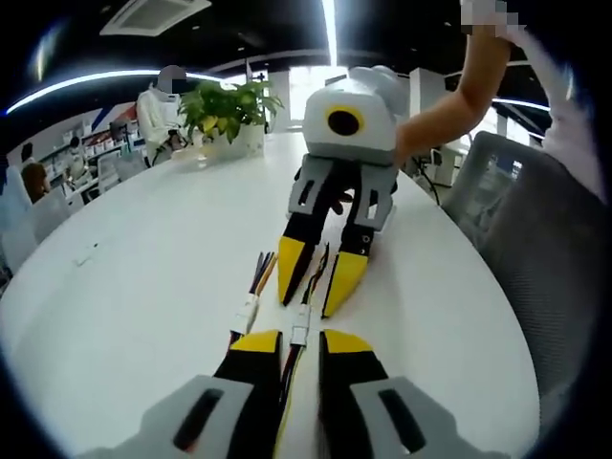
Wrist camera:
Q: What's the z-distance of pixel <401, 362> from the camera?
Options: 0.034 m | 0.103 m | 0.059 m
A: 0.103 m
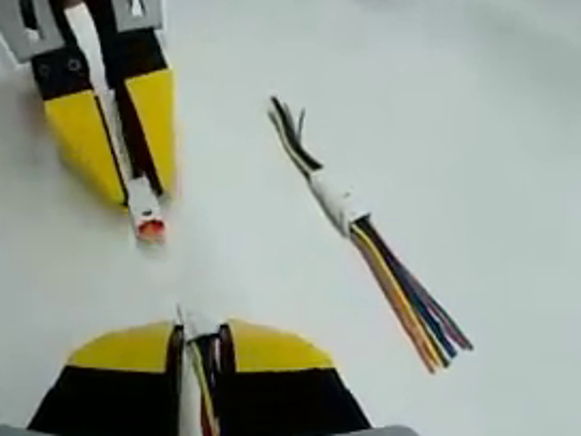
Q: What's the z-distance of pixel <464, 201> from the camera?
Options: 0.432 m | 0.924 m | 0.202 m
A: 0.202 m
